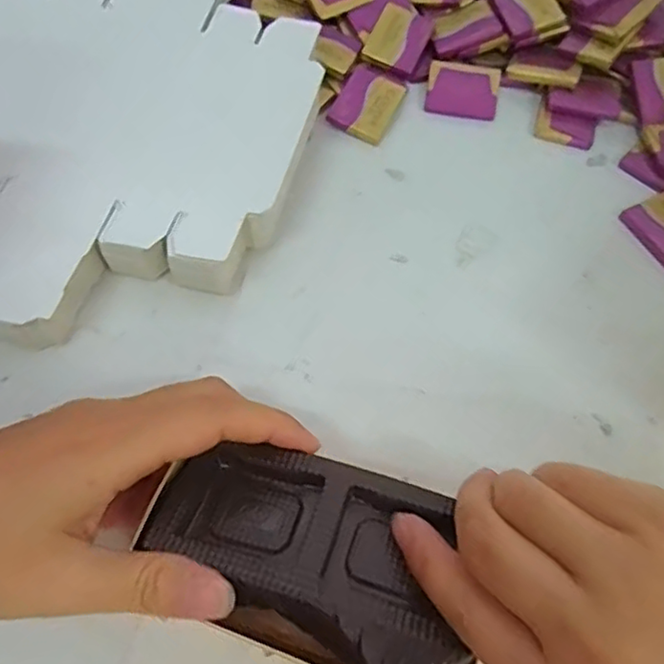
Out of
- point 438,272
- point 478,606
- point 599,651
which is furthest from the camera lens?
point 438,272

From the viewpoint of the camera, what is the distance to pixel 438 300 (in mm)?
307

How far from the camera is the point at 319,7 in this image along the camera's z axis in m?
0.380

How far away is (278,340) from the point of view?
0.293m

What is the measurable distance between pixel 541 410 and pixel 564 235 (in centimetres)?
9.7

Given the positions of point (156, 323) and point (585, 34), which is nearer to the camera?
point (156, 323)

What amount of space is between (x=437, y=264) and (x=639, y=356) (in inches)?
3.95

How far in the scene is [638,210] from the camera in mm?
334

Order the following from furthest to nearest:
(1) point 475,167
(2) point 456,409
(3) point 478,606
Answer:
(1) point 475,167
(2) point 456,409
(3) point 478,606

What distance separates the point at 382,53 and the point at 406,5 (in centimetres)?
4.3

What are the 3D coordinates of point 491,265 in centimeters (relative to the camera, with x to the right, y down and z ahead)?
(7.8, -3.3, 32.0)

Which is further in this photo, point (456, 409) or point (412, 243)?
point (412, 243)

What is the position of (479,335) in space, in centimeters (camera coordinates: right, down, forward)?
(6.8, 0.2, 30.1)

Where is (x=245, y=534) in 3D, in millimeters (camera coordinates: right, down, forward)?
(-29, 67, 218)

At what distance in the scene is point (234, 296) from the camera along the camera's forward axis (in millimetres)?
304

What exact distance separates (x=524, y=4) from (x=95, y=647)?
0.386 metres

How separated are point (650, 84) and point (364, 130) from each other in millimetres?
161

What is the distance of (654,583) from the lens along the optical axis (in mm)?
156

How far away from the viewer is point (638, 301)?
309 mm

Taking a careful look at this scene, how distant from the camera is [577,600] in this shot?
0.159 meters

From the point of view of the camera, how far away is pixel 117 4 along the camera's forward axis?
0.349 meters

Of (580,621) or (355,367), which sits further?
(355,367)

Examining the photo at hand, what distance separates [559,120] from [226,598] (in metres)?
0.302
